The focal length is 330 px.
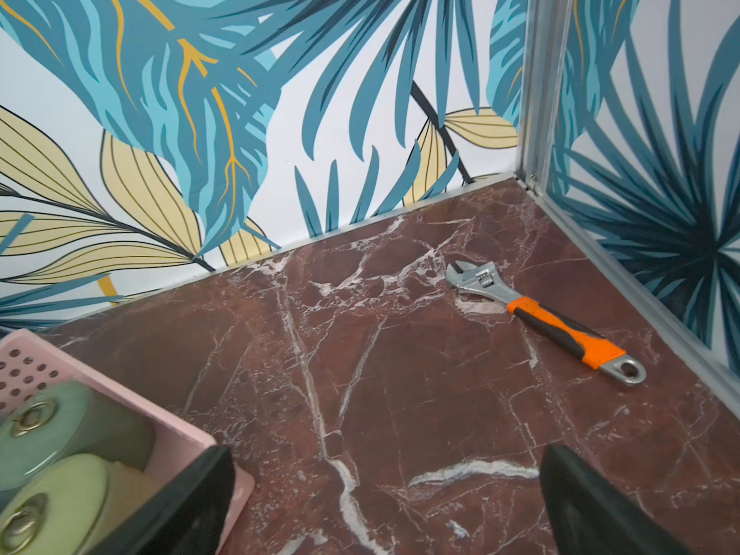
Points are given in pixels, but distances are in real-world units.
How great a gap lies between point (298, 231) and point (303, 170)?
95 mm

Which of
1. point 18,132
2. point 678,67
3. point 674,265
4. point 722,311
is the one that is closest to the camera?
point 678,67

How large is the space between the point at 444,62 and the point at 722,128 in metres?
0.287

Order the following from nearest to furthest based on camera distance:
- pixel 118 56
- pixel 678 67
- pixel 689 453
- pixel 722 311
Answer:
pixel 689 453, pixel 678 67, pixel 722 311, pixel 118 56

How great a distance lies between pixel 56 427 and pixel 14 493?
48 millimetres

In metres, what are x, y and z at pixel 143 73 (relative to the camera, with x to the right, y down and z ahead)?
(-0.248, -0.210, 0.368)

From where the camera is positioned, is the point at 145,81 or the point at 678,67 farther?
the point at 145,81

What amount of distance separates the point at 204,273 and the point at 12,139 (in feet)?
0.816

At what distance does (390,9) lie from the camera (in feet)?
1.210

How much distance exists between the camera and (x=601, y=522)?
0.069 meters

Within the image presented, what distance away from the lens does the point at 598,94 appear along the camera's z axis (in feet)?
1.172

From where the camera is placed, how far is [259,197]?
1.570 ft

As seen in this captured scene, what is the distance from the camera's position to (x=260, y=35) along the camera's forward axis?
365 mm

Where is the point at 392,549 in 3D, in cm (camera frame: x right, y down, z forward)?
(1.7, 18.7, 24.0)

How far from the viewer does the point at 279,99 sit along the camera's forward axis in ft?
1.333

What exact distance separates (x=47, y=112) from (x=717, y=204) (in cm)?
67.4

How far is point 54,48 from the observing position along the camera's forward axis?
1.129 feet

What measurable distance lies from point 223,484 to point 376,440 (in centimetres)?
22.1

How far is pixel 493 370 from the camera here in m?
0.305

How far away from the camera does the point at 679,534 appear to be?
0.675ft

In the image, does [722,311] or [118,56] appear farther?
[118,56]

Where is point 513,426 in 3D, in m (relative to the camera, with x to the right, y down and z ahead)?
(0.122, 0.117, 0.271)

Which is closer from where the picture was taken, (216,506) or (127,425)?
(216,506)
